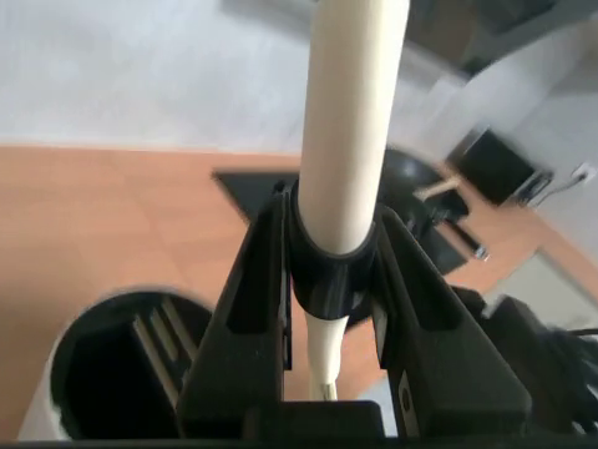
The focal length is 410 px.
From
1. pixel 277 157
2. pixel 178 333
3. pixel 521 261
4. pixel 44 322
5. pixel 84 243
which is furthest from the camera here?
pixel 521 261

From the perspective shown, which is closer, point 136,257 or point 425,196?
point 136,257

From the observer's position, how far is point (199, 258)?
641mm

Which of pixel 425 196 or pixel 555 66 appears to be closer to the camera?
pixel 425 196

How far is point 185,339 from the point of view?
29.1cm

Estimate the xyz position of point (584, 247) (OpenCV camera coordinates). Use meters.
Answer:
(1.337, 0.108, 1.902)

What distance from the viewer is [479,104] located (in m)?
1.599

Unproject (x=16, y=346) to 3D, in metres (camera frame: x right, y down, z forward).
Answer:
(-0.286, 0.123, 0.404)

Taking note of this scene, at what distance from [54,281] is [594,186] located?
7.113 ft

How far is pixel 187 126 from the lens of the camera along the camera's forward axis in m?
0.841

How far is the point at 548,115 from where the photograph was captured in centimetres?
196.2

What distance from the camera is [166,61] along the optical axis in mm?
698

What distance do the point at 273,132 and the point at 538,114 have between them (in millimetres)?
1597

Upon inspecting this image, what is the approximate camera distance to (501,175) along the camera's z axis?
1.657 m

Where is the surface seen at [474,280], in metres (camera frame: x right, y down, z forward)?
(0.473, 0.151, 1.106)

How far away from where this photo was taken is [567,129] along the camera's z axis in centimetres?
191.5

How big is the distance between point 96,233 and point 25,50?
0.879 feet

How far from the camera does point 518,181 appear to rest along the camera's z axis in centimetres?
161.8

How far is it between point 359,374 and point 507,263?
3.040 feet

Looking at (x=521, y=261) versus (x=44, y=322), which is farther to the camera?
(x=521, y=261)

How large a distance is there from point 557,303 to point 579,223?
0.550 m

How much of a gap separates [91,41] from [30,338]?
42.7cm

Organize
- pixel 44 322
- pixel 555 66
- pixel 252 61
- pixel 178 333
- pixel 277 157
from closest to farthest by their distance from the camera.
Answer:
pixel 178 333 < pixel 44 322 < pixel 252 61 < pixel 277 157 < pixel 555 66
